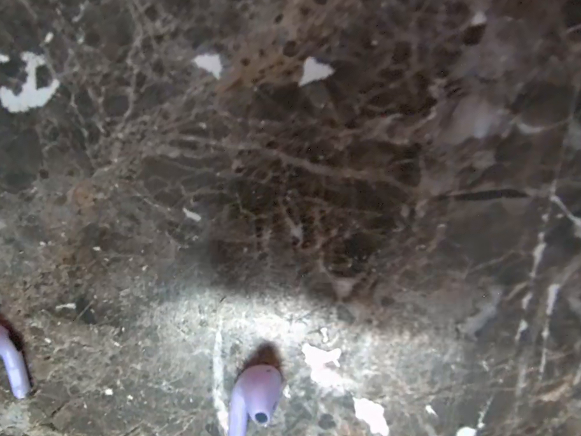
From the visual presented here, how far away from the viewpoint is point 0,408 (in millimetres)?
153

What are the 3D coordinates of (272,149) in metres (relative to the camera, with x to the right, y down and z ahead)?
(-0.006, -0.017, 0.122)

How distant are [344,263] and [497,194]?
4.2 cm

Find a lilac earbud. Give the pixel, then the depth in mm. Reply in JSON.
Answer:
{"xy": [253, 400], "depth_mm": 127}

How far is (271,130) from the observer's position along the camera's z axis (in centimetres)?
12.1

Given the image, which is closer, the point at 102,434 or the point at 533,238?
the point at 533,238

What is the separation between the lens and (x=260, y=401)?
0.126 metres

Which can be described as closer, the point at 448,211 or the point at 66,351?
the point at 448,211

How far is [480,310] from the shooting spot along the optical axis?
0.129 m

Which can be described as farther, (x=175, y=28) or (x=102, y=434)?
(x=102, y=434)

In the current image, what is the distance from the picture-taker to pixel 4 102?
12.4 cm

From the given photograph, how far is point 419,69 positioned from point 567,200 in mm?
49

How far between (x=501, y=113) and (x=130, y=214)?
0.343 feet

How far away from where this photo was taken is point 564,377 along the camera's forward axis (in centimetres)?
13.3

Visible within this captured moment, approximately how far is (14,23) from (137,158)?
5.1 centimetres

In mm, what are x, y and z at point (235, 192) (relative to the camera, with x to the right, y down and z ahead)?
(-17, -7, 126)

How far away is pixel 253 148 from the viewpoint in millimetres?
123

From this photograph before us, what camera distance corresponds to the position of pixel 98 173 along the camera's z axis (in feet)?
0.417
